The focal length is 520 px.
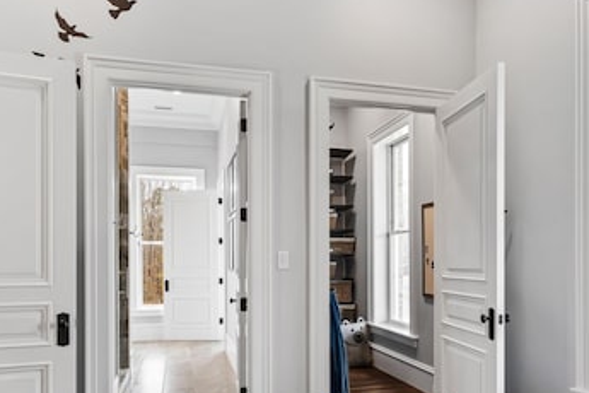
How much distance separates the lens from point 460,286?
3023mm

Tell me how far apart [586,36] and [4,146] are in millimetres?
3001

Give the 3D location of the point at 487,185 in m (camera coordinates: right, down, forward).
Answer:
(1.04, -0.05, 2.77)

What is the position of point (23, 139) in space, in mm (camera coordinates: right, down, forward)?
(-1373, -276, 2773)

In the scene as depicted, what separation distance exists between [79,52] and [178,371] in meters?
3.34

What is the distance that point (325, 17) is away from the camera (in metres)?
3.48

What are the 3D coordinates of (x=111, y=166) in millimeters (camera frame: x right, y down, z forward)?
(-1039, -157, 3078)

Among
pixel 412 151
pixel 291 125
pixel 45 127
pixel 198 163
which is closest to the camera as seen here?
pixel 45 127

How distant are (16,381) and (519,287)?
2.86 meters

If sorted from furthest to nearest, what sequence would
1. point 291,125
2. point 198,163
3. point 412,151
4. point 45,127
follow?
point 198,163, point 412,151, point 291,125, point 45,127

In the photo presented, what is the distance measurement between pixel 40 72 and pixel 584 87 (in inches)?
110

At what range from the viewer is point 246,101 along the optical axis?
3375 mm

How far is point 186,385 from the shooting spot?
4616 millimetres

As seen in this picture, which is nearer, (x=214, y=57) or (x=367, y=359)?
(x=214, y=57)

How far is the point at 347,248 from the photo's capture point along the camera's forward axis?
19.1ft

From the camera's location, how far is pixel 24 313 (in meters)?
2.66

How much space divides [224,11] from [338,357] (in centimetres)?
238

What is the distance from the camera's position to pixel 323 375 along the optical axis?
10.5ft

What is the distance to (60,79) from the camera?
2.86 m

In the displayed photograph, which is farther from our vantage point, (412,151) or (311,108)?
(412,151)

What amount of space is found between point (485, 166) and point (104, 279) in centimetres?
222

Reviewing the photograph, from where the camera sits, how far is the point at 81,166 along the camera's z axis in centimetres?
303
